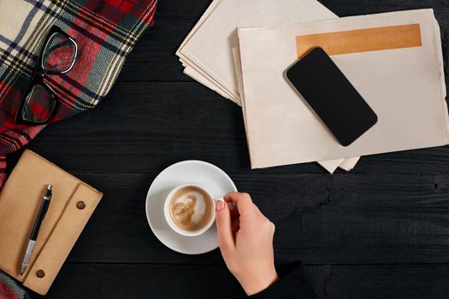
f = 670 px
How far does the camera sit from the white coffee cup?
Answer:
Approximately 96.6 centimetres
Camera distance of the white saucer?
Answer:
Approximately 99.2 centimetres
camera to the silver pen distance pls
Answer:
Approximately 97.8 centimetres
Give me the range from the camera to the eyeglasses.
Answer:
Approximately 98.2 centimetres
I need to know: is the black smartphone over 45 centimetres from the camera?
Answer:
Yep
